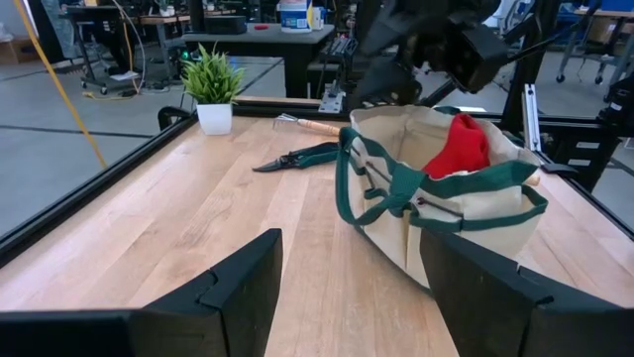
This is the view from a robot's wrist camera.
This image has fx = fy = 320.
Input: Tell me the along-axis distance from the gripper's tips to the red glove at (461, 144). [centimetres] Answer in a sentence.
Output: Along the gripper's pointing direction, the red glove at (461, 144) lies ahead of the fingertips by 21.1 centimetres.
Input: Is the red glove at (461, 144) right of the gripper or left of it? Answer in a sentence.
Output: From the hand's current position, the red glove at (461, 144) is to the right.
